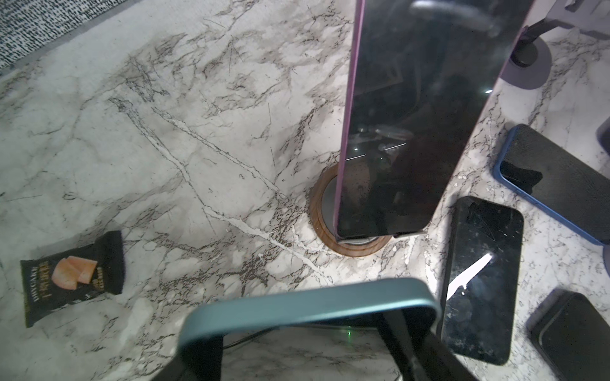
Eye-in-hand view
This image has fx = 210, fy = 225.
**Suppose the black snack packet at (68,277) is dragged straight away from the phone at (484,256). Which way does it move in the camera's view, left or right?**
Left

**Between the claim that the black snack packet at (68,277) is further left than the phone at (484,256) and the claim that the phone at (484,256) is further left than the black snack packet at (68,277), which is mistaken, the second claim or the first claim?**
The second claim

